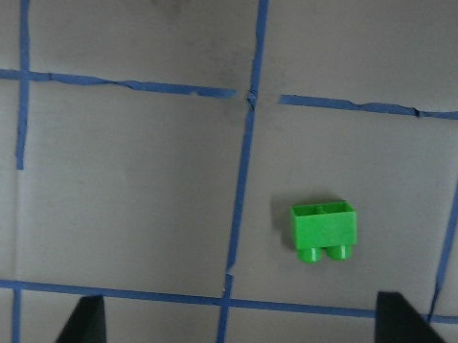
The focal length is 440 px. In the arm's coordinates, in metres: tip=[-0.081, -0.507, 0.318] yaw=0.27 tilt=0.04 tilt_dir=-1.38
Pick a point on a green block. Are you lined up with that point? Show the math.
Green block: at (325, 225)
Spot straight below the gripper: (218, 156)
Gap right in the image ≈ 0.110 m
Gap up in the image ≈ -0.069 m
Image right, in the arm's axes = (cos(yaw), sin(yaw)) = (cos(0.27), sin(0.27)) = (0.964, 0.267)
Image up, in the arm's axes = (-sin(yaw), cos(yaw)) = (-0.267, 0.964)
Move = gap right × image right + gap up × image up = 0.110 × (0.964, 0.267) + (-0.069) × (-0.267, 0.964) = (0.124, -0.037) m
New position = tip + move = (-0.081, -0.507) + (0.124, -0.037) = (0.043, -0.544) m
Distance to move = √(0.124² + (-0.037)²) = 0.129 m
Lined up (within 0.02 m)? 0.129 ≥ 0.02, so no
